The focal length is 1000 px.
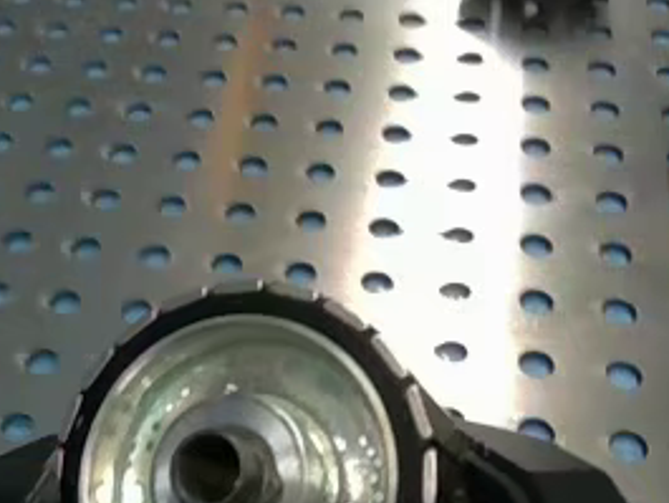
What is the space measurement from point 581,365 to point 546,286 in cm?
2.0

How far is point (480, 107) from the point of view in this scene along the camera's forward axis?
24.3cm

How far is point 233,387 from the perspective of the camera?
97mm

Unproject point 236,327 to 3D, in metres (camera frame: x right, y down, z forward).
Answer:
(-0.010, 0.008, 0.099)

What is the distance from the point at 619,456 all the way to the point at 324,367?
0.101 meters

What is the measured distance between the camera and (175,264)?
0.674 feet

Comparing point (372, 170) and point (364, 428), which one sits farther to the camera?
point (372, 170)

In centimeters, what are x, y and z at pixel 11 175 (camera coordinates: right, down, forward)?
(-7.4, -1.7, 22.2)

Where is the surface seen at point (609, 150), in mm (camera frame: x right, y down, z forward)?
(59, -22, 234)

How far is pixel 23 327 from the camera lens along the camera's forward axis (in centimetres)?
19.0

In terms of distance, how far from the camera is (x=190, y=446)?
0.298ft

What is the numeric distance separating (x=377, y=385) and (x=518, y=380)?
10.1cm

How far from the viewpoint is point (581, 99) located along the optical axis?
24.4cm

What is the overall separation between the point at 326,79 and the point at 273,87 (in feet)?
0.043

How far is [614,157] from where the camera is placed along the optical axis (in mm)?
234

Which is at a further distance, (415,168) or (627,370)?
(415,168)

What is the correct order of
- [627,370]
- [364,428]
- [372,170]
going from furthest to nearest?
1. [372,170]
2. [627,370]
3. [364,428]

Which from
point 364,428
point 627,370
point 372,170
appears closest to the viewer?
point 364,428

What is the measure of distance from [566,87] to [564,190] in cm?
3.5

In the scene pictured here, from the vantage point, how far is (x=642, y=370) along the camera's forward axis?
0.190 m

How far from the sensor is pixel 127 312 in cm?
19.6

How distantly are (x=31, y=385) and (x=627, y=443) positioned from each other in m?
0.108

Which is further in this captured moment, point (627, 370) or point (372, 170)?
point (372, 170)
